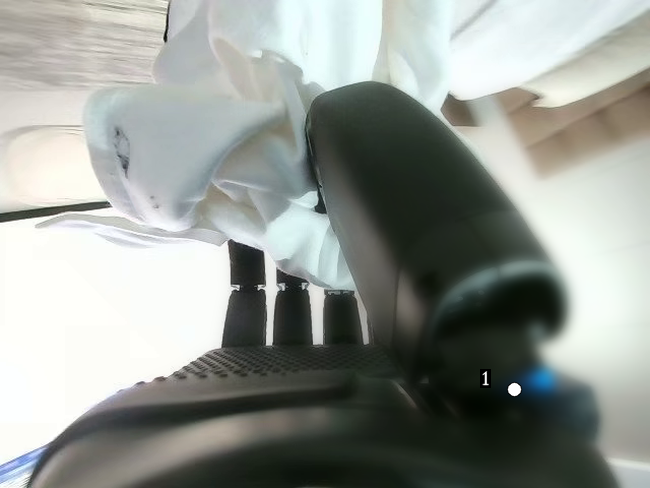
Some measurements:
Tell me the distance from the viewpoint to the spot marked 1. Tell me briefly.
Roughly 4.5 cm from the viewpoint.
